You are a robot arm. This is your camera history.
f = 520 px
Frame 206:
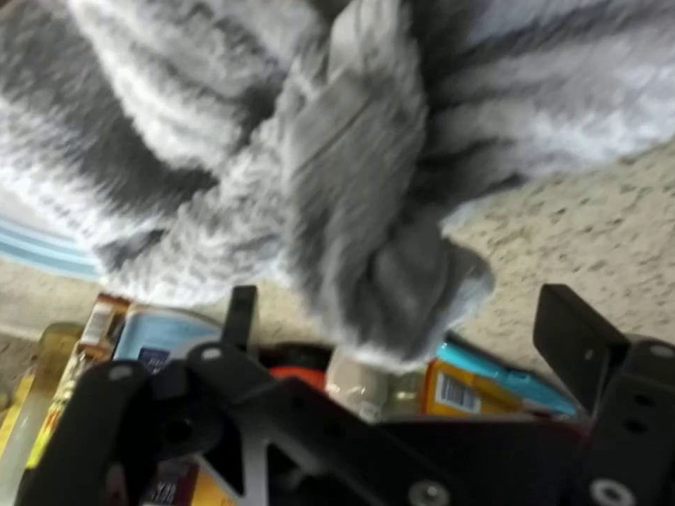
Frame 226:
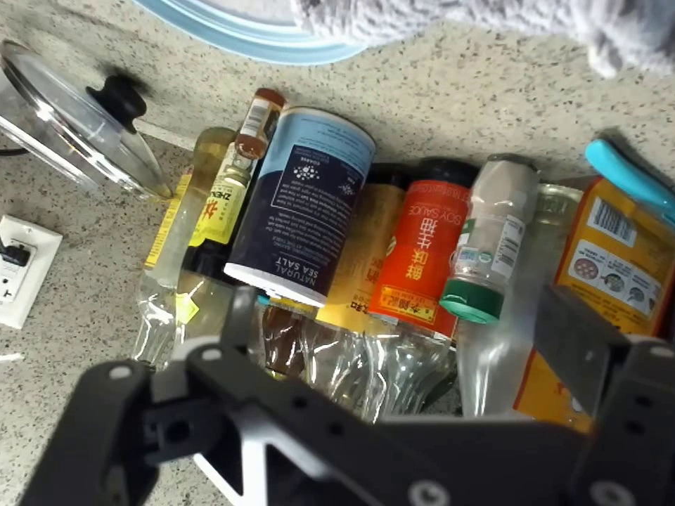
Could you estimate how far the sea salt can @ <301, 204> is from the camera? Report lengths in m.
0.376 m
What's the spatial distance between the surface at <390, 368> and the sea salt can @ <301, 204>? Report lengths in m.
0.193 m
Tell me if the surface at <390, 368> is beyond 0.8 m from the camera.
no
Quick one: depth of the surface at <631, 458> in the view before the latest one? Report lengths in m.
0.079 m
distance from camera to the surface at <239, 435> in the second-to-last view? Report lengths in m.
0.097 m
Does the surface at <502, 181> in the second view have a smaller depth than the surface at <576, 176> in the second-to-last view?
no
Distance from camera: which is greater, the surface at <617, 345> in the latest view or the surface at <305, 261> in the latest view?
the surface at <305, 261> in the latest view
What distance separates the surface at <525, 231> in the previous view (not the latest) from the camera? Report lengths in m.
0.230 m
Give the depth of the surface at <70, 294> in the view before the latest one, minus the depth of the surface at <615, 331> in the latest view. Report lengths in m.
0.250 m
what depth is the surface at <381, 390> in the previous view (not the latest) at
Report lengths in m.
0.384 m
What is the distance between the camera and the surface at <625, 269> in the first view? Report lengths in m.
0.242 m
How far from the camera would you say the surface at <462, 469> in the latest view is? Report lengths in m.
0.085 m
